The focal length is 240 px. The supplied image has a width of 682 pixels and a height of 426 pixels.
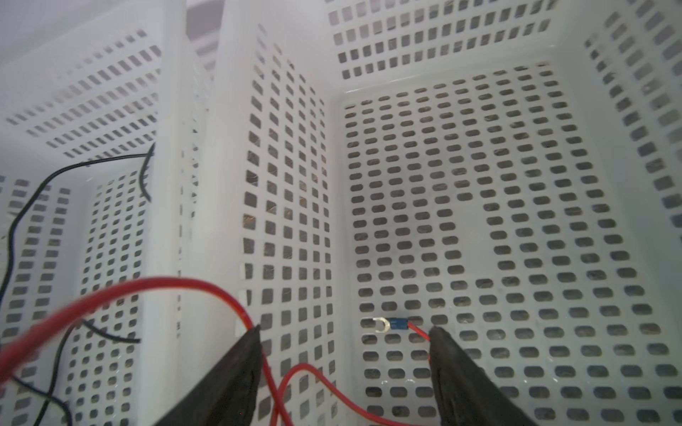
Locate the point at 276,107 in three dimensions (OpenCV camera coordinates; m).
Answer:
(-0.043, -0.058, 0.151)

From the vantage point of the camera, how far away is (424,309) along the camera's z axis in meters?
0.169

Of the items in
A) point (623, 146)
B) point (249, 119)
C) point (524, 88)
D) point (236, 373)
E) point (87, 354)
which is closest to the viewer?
point (236, 373)

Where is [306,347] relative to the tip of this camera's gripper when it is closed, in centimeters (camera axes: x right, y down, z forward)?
(-2.2, 2.9, 4.9)

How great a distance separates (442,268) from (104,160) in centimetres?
34.7

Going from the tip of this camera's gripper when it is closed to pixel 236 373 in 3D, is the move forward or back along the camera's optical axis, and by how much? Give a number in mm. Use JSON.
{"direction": "back", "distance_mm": 21}

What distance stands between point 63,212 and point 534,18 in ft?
1.564

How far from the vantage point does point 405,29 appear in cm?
19.0

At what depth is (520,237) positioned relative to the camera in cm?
16.7

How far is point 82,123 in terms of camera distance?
8.72 inches

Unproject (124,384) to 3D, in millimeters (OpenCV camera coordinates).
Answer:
(-190, 146, 206)

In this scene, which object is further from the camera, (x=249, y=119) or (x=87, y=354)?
(x=87, y=354)

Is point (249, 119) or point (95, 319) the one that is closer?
point (249, 119)

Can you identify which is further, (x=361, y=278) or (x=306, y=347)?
(x=361, y=278)

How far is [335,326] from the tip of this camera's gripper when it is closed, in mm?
89

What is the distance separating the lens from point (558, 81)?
189mm

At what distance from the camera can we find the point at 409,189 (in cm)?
19.5

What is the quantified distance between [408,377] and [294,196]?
0.455 ft

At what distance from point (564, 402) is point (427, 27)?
0.831ft

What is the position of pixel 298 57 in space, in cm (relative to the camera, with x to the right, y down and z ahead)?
(-3.4, -10.3, 17.9)

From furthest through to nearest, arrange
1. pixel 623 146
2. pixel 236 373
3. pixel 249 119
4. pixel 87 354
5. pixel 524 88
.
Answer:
pixel 87 354, pixel 524 88, pixel 623 146, pixel 249 119, pixel 236 373

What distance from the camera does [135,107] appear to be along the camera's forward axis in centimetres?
22.0

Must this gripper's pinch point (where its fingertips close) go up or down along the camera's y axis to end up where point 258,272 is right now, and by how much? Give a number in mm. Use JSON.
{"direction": "up", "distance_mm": 18}

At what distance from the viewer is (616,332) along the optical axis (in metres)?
0.143

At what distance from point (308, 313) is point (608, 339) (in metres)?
0.181

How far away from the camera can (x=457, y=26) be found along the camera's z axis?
0.189 meters

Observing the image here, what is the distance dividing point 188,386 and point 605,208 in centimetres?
25.8
